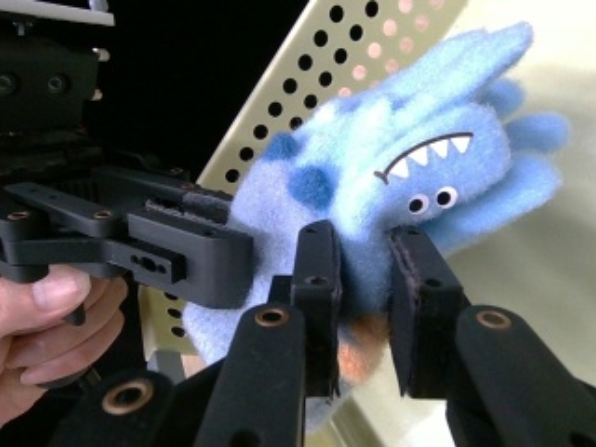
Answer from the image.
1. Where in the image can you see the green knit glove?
This photo doesn't show any green knit glove.
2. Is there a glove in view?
yes
